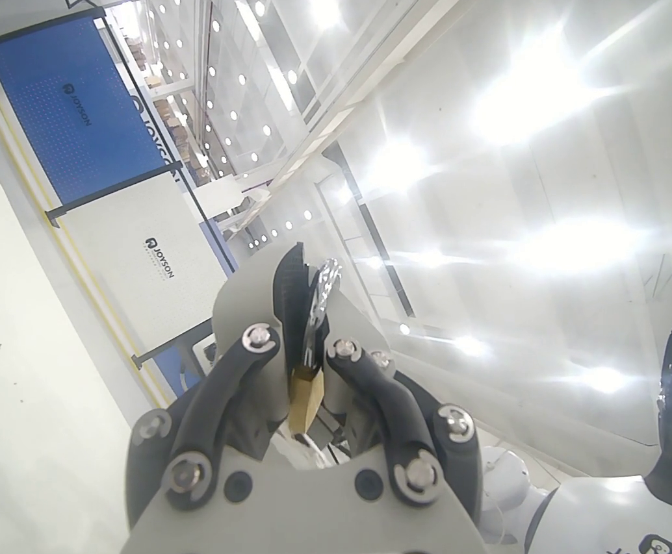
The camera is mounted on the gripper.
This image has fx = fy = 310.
distant one of the point at 307,159, the point at 38,61: The point at 307,159
camera-nearest of the point at 461,4 and the blue panel at 75,125: The blue panel at 75,125
